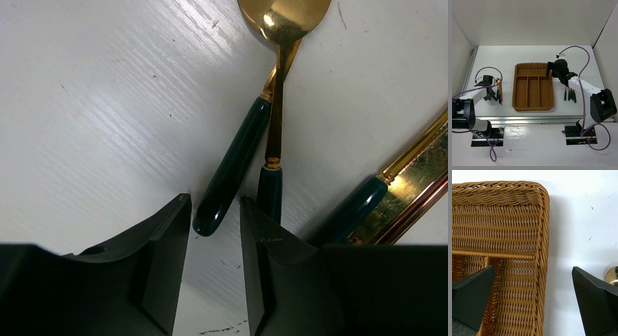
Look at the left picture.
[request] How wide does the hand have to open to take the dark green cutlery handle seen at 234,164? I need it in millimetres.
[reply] 14
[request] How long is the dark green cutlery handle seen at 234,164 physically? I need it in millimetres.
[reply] 80
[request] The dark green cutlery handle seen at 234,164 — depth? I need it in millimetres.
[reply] 139
